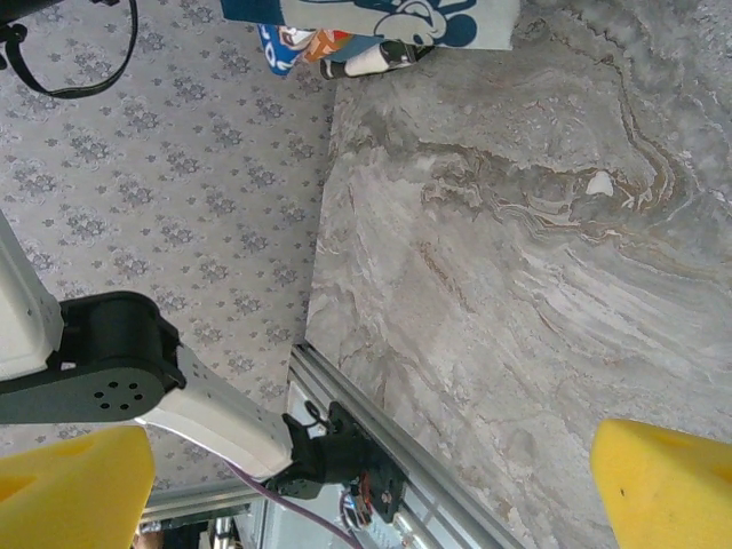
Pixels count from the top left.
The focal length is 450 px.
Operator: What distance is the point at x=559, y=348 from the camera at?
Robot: about 34.5 cm
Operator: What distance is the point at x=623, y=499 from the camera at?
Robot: about 8.4 cm
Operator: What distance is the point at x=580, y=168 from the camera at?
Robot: about 33.6 cm
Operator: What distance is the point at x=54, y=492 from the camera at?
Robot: about 6.7 cm
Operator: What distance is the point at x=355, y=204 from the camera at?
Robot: about 66.6 cm
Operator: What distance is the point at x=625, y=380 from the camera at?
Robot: about 29.8 cm
